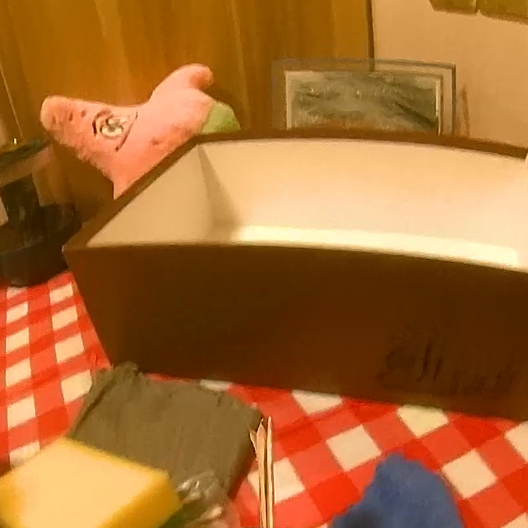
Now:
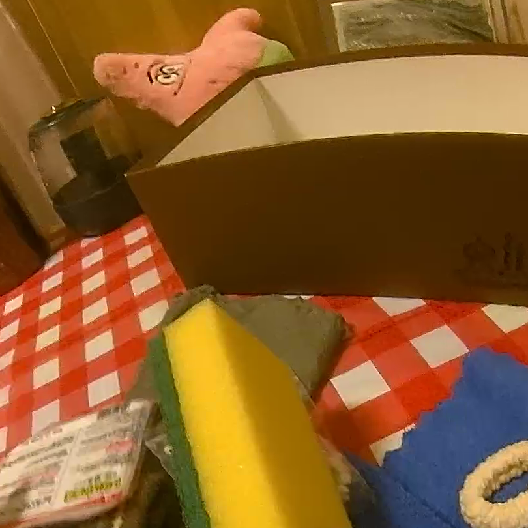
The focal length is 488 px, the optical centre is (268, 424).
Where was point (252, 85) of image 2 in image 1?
[194, 152]
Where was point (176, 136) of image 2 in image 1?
[112, 206]
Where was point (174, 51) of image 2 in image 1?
[122, 102]
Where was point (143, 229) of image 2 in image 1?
[69, 287]
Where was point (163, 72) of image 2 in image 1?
[108, 125]
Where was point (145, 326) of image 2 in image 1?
[67, 397]
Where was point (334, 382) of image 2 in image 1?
[251, 478]
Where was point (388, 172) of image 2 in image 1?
[321, 282]
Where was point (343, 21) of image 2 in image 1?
[293, 91]
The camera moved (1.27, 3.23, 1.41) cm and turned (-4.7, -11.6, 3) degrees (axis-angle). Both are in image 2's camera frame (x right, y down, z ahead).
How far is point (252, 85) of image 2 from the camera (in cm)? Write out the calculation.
Same point in image 1: (194, 152)
Lens distortion: too large to triangulate
Depth by eye ≈ 41.4 cm
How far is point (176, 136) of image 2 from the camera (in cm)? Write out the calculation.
Same point in image 1: (112, 206)
Lens distortion: too large to triangulate
Depth by eye ≈ 34.0 cm
